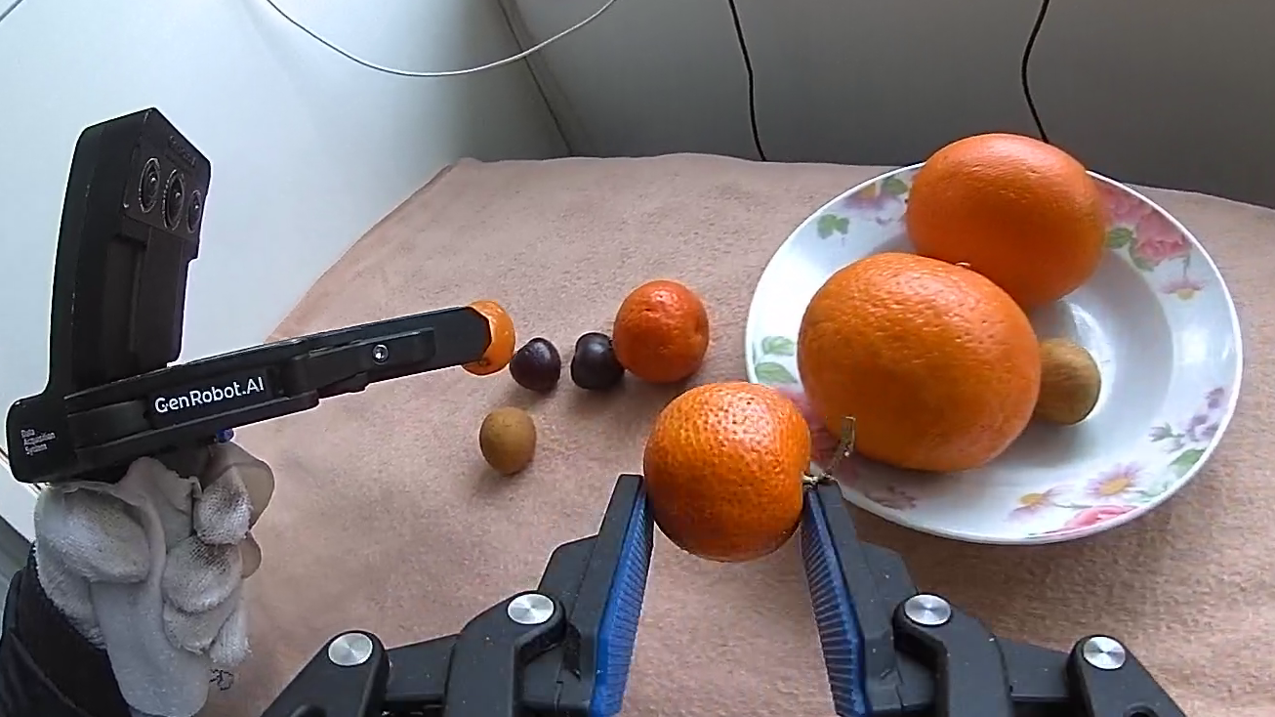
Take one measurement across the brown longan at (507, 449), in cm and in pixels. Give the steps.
True size ≈ 2.9 cm
Edge pixels: (507, 407), (507, 476)
Apparent size = 476 - 407 = 69 px
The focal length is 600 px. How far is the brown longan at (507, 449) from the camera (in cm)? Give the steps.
Depth = focal length · true size / apparent size = 600 · 2.9 / 69 = 25.2 cm
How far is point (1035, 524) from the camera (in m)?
0.136
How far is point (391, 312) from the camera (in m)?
0.368
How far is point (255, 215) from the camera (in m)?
0.367
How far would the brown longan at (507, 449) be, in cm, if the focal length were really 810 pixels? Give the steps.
Depth = focal length · true size / apparent size = 810 · 2.9 / 69 = 34.0 cm
